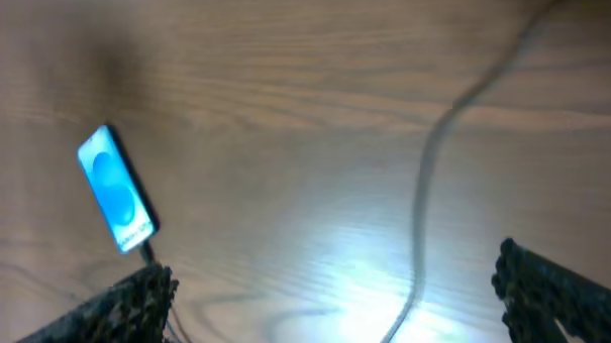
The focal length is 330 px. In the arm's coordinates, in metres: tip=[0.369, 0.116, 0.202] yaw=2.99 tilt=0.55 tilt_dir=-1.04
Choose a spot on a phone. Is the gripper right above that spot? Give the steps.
Phone: at (106, 165)
Where the gripper would land: (407, 196)
Offset right in the picture ~ -0.375 m
Offset up in the picture ~ 0.021 m
Picture right, in the arm's axes = (cos(yaw), sin(yaw)) = (cos(2.99), sin(2.99)) = (-0.989, 0.151)
Picture up, in the arm's axes = (-sin(yaw), cos(yaw)) = (-0.151, -0.989)
Move = offset right * picture right + offset up * picture up = -0.375 * (-0.989, 0.151) + 0.021 * (-0.151, -0.989) = (0.368, -0.077) m
New position = tip + move = (0.369, 0.116) + (0.368, -0.077) = (0.737, 0.039) m
Length of the move = sqrt(0.368**2 + (-0.077)**2) = 0.376 m
Lined up (within 0.02 m)? 0.376 >= 0.02, so no
